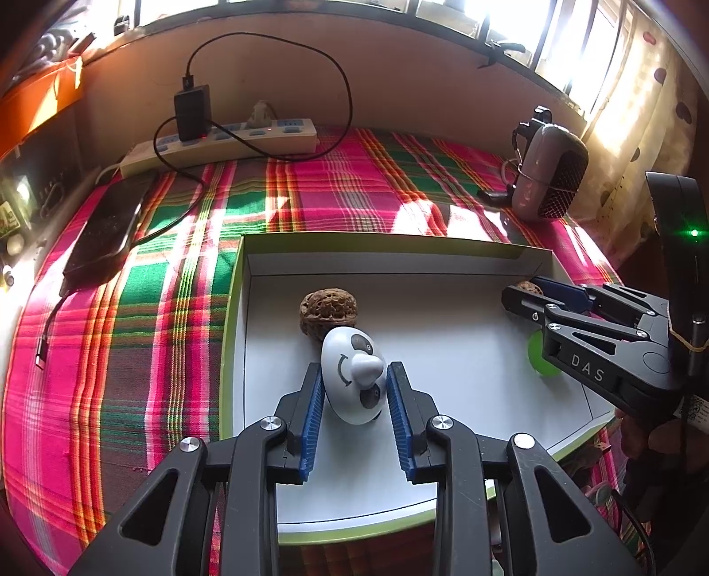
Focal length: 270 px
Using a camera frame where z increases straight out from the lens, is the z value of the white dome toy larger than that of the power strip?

No.

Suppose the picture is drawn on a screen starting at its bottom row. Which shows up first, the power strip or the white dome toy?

The white dome toy.

